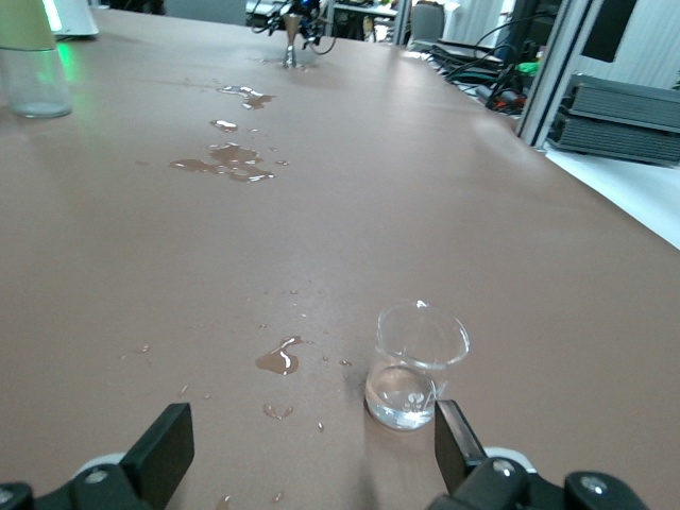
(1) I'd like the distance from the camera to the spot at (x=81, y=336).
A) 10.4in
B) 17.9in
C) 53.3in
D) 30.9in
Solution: A)
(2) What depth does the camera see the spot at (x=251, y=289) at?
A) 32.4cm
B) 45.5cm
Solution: A)
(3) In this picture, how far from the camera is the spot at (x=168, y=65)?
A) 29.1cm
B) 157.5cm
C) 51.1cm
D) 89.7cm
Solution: D)
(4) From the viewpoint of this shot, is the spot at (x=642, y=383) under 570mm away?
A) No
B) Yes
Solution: B)
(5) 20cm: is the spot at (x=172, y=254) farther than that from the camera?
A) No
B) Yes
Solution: B)
